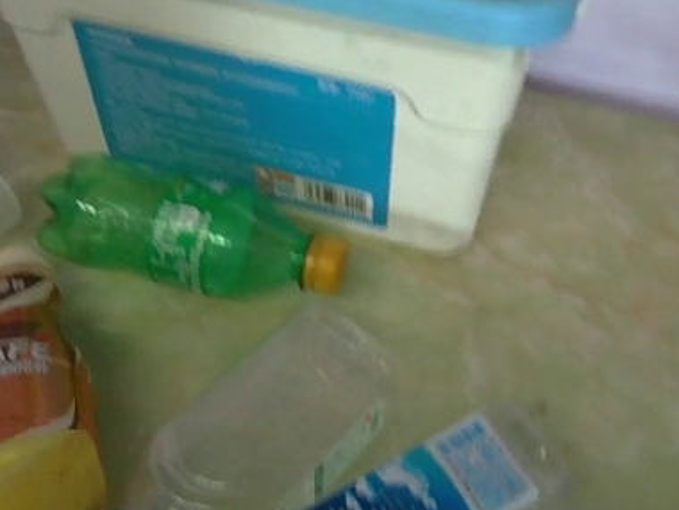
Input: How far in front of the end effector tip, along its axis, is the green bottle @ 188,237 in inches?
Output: 9.2 inches
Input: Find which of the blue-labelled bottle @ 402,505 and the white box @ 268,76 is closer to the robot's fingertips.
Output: the blue-labelled bottle
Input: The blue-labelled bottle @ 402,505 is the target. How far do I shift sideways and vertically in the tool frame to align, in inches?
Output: left by 0.5 inches and down by 5.5 inches
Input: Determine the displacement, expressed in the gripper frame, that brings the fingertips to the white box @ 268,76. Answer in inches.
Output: left by 3.4 inches, down by 1.1 inches and forward by 10.9 inches
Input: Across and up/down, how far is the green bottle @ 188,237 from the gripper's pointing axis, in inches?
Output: left by 4.9 inches and down by 3.8 inches
